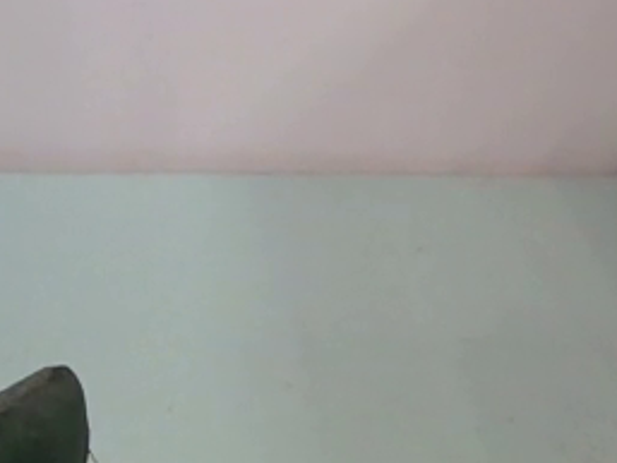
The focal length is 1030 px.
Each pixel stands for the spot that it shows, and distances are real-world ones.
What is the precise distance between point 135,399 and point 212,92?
0.795ft

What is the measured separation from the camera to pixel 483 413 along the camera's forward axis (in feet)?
2.150

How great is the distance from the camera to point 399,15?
74.0cm

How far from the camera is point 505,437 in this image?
64.4cm

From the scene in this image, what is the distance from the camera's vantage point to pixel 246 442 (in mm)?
616

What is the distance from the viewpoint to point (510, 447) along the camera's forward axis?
638mm

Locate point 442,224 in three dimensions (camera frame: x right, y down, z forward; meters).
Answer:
(0.105, -0.005, 0.789)

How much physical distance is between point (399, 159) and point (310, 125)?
83mm

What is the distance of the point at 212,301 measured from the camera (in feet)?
2.293

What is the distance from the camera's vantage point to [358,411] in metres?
0.645

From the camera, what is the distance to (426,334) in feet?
2.302

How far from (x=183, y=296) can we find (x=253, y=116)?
0.159 m

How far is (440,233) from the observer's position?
30.71 inches

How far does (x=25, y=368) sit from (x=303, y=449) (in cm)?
17.6

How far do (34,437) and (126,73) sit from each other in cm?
63.1

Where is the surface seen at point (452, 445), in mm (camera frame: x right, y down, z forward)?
(91, 133, 635)

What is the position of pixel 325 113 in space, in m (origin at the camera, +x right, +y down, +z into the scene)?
(0.015, -0.089, 0.788)
